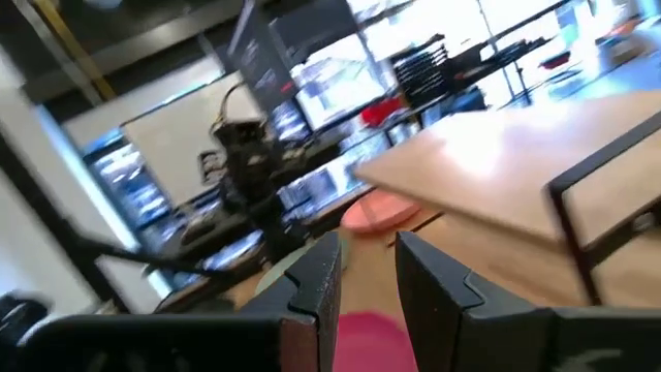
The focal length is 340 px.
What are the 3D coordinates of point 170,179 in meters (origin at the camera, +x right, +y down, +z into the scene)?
(-1.299, -0.062, 2.618)

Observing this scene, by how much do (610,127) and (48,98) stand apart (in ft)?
10.799

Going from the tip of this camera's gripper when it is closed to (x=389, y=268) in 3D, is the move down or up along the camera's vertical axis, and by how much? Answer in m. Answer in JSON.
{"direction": "down", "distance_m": 0.105}

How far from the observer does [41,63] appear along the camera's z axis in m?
2.430

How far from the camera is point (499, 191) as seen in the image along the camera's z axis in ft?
0.805

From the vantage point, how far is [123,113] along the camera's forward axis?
104.22 inches

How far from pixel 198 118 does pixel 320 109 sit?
3.654 ft

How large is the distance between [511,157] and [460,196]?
6.7 cm

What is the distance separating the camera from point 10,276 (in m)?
2.123

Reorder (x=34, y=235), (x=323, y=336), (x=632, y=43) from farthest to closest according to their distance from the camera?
(x=632, y=43), (x=34, y=235), (x=323, y=336)

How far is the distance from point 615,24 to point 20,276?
5436 mm

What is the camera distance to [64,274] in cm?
221.3

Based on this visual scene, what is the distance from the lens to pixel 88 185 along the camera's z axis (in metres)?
2.597

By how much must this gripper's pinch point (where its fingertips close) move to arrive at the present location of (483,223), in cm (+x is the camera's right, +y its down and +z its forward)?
(8.9, 0.6, 11.6)

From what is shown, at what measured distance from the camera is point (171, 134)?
102.08 inches

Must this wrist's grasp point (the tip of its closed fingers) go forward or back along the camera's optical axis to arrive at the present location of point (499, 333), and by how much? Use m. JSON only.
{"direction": "back", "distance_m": 0.059}

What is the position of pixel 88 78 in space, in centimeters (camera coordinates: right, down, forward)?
(-189.0, -83.2, 252.3)

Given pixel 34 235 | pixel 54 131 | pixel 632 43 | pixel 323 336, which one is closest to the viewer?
pixel 323 336

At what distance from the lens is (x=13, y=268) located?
2126mm

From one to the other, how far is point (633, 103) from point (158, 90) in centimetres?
302.5

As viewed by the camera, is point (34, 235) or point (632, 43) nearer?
point (34, 235)

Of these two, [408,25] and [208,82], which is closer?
[208,82]

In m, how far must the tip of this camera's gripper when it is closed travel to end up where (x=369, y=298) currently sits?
0.380

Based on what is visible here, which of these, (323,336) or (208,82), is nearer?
(323,336)

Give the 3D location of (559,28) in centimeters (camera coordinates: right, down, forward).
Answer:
(222.7, -158.7, 331.1)

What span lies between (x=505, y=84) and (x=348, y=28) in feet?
5.147

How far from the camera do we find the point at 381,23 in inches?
123.78
